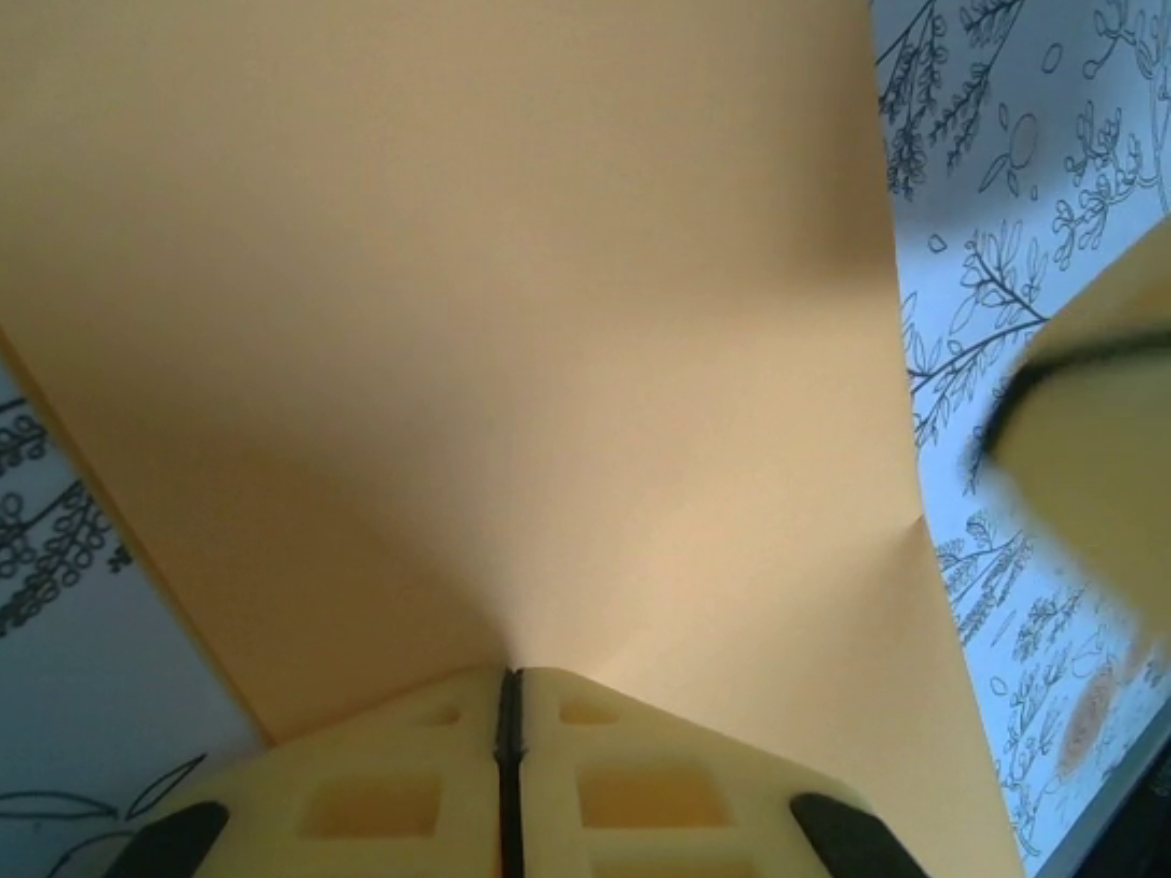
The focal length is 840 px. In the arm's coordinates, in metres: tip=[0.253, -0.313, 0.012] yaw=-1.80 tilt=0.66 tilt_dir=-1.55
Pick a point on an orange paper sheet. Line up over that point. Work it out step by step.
Orange paper sheet: at (422, 237)
Where the gripper would land: (502, 705)
Offset right in the picture ≈ -0.008 m
Offset up in the picture ≈ 0.053 m
Picture right, in the arm's axes = (cos(yaw), sin(yaw)) = (cos(-1.80), sin(-1.80)) = (-0.227, -0.974)
Picture up, in the arm's axes = (-sin(yaw), cos(yaw)) = (0.974, -0.227)
Move = offset right × picture right + offset up × picture up = -0.008 × (-0.227, -0.974) + 0.053 × (0.974, -0.227) = (0.053, -0.004) m
Target = tip + move = (0.253, -0.313) + (0.053, -0.004) = (0.306, -0.317) m
Distance to move = √(0.053² + (-0.004)²) = 0.053 m
Lined up already (within 0.02 m)? 0.053 ≥ 0.02, so no
